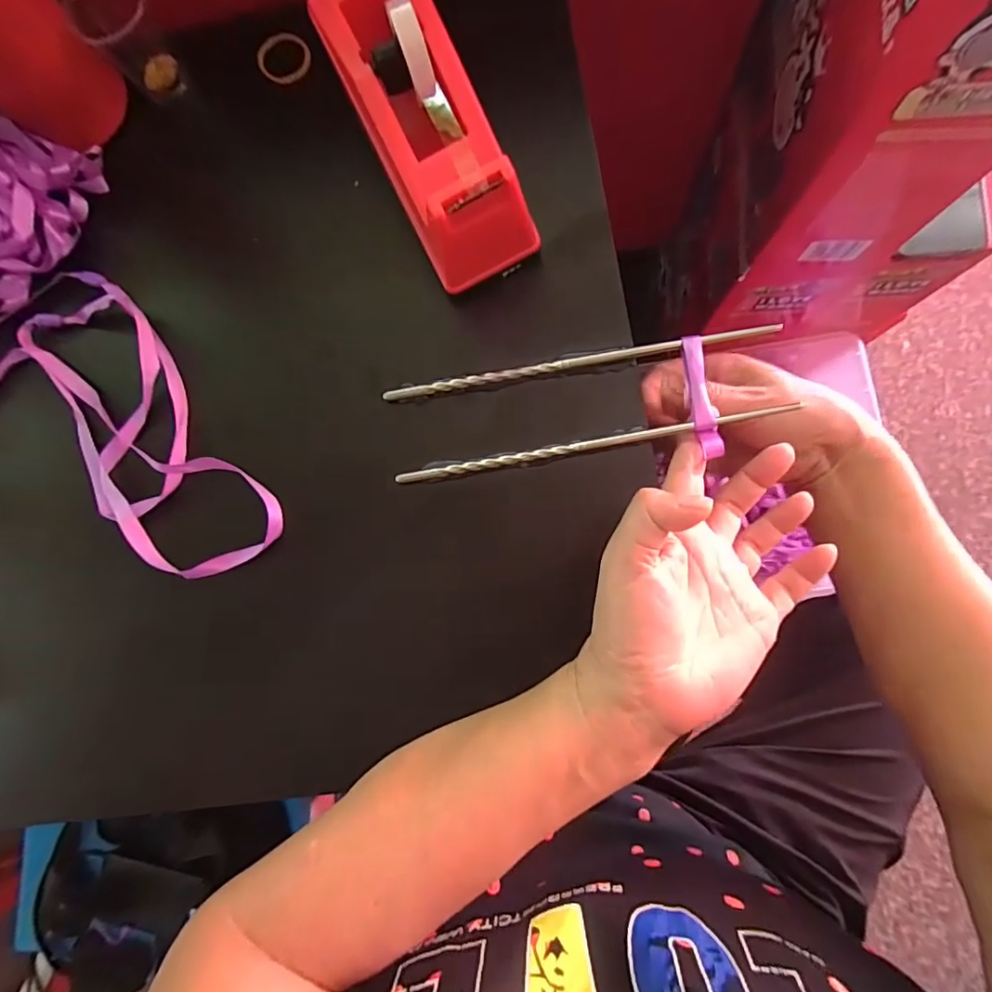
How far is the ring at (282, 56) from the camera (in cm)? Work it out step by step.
Opposite edges: (255, 58), (312, 58)
Physical size ≈ 3.7 cm
Size in pixels = 312 - 255 = 57 px
Focal length ≈ 520 px
Depth = focal length · physical size / size in pixels = 520 · 3.7 / 57 = 33.8 cm
